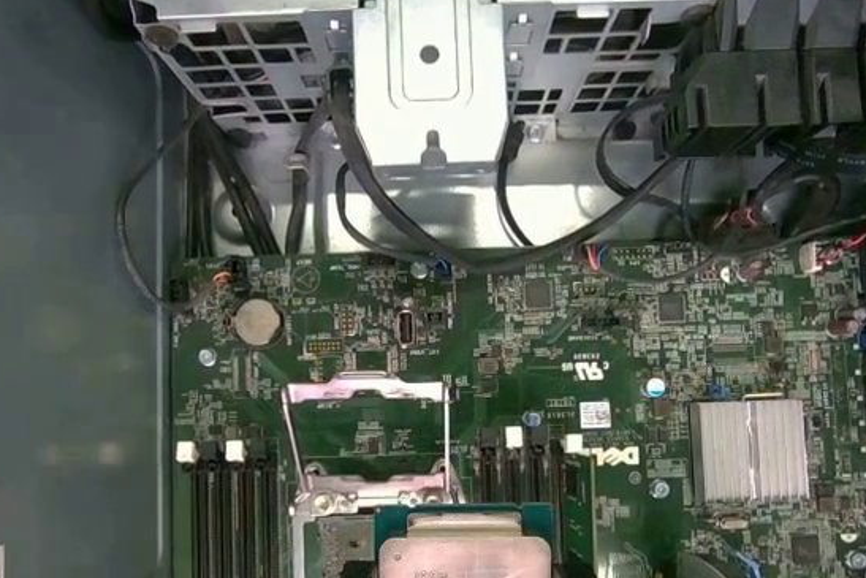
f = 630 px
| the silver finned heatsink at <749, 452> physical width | 4.6 cm |
